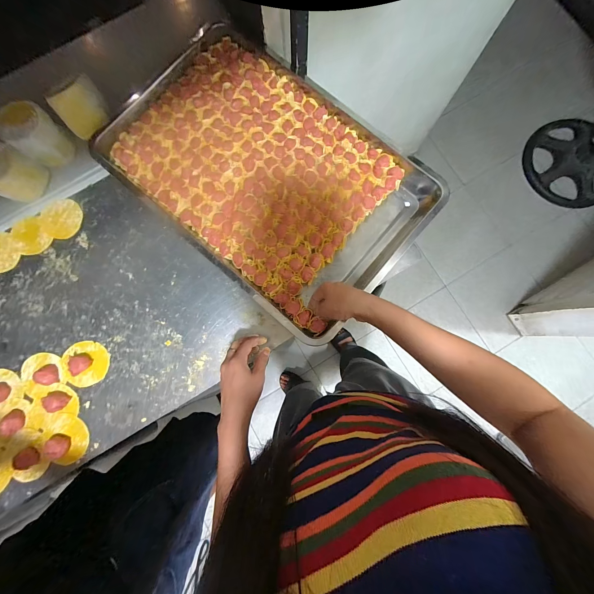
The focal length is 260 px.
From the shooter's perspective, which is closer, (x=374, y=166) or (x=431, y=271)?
(x=374, y=166)

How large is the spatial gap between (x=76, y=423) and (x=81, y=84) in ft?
2.058

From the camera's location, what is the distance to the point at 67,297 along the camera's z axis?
1.636ft

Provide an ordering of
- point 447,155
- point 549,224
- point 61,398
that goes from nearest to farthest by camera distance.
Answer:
point 61,398 → point 549,224 → point 447,155

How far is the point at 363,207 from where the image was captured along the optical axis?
1.572 feet

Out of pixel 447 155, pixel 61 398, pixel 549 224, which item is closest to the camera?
pixel 61 398

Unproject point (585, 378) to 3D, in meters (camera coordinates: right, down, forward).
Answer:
(1.417, 0.399, 1.259)

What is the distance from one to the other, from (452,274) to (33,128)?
5.073ft

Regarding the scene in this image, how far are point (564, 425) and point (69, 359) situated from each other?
0.710 metres

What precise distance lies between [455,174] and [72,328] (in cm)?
167.5

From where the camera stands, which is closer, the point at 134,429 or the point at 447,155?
the point at 134,429

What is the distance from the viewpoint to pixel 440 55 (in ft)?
2.627

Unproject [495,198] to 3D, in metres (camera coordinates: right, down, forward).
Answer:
(1.081, -0.537, 1.400)

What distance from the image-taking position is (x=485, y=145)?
1.384m

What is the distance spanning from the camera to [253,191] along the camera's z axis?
0.490 metres

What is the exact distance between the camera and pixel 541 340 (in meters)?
1.300

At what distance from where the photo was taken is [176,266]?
0.504 meters

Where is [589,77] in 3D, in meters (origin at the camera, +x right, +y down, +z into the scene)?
(1.478, -1.109, 1.305)

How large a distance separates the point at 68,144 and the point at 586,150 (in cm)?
210.3

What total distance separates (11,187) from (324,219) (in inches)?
23.59

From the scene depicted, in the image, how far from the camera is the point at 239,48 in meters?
0.516

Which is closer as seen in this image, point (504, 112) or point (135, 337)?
point (135, 337)

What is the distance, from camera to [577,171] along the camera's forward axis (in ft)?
4.353
